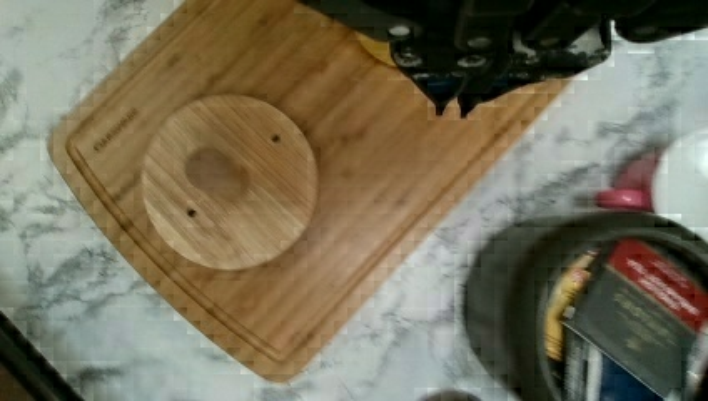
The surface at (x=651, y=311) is 126mm above the counter.
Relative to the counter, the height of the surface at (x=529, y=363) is 137mm.
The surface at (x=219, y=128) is 45mm above the counter.
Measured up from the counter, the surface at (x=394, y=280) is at 0mm.
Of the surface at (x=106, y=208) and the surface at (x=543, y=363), the surface at (x=106, y=208) is lower.
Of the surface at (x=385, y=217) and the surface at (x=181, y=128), the surface at (x=385, y=217) is lower.
